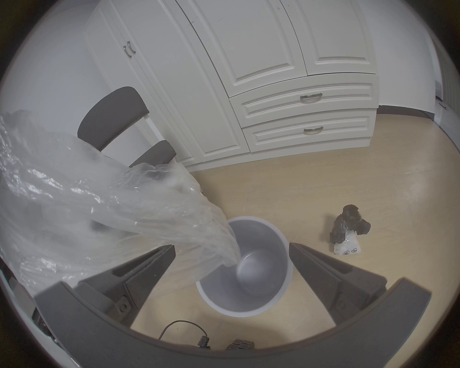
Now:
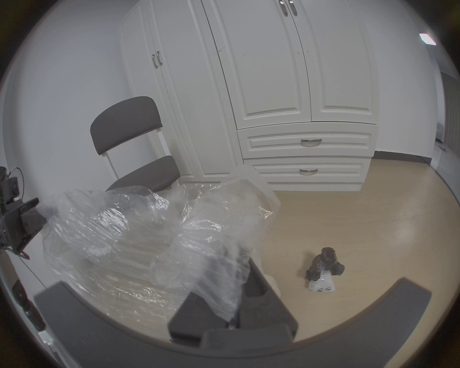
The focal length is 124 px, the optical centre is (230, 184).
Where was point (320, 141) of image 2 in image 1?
[321, 95]
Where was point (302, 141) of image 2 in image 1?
[301, 97]
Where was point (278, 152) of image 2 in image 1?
[277, 114]
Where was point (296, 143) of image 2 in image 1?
[296, 100]
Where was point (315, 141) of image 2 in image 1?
[316, 96]
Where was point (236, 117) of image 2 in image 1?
[226, 85]
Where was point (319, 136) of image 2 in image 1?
[319, 90]
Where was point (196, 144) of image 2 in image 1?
[189, 124]
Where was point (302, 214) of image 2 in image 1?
[314, 175]
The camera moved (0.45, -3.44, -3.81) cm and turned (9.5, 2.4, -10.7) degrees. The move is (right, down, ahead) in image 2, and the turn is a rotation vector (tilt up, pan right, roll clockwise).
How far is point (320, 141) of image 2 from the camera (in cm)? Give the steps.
Same point in image 1: (321, 95)
Lens distortion: too large to triangulate
Depth by eye ≈ 53.2 cm
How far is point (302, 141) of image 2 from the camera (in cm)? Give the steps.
Same point in image 1: (301, 97)
Lens distortion: too large to triangulate
Depth by eye ≈ 57.4 cm
